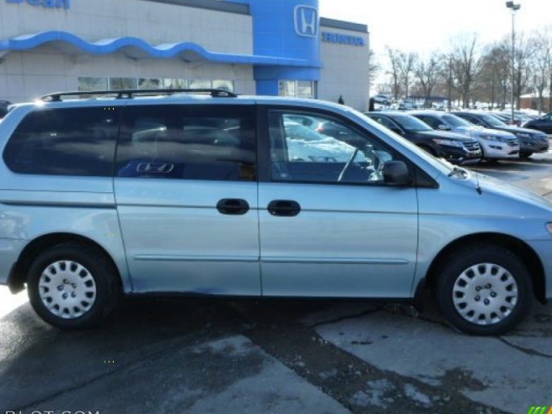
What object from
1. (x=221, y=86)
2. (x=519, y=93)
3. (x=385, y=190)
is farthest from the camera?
(x=519, y=93)

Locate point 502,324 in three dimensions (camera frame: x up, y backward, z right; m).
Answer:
(-0.88, -4.01, 1.70)

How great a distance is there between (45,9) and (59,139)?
19991 mm

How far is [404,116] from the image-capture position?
1479 cm

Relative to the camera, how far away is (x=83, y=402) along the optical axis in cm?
328

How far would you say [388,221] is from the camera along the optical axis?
384cm

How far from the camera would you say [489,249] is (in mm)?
3935

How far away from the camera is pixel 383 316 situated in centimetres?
446

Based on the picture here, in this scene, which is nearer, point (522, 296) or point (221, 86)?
point (522, 296)

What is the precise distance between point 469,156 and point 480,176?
9.38m

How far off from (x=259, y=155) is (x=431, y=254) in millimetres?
1459

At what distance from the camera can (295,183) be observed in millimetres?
3896

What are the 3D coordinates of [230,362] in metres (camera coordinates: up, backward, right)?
(-1.08, -3.71, -0.32)

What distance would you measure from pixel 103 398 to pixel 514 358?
2.76m

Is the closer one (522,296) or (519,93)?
(522,296)

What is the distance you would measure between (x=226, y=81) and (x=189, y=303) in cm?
2468

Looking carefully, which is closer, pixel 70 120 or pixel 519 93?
pixel 70 120

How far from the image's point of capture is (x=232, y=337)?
13.4 feet

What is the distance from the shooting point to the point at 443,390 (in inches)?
131

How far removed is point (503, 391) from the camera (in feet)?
10.8

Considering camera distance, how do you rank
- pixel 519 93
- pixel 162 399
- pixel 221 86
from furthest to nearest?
pixel 519 93 > pixel 221 86 > pixel 162 399

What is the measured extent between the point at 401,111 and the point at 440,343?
13.0 m

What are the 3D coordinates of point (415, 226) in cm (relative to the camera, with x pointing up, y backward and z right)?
(-14, -385, 101)
